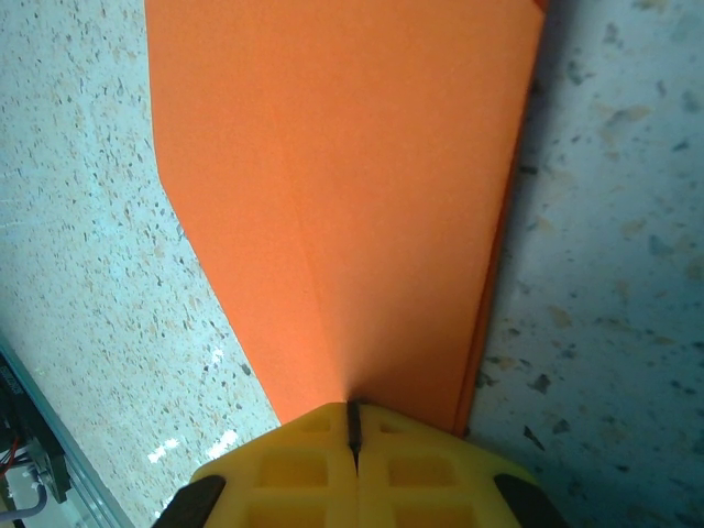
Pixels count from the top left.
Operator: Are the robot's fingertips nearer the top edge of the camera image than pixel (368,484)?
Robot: Yes.
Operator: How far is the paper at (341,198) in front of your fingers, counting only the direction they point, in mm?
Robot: 6 mm.
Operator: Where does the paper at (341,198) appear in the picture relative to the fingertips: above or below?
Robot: Above.
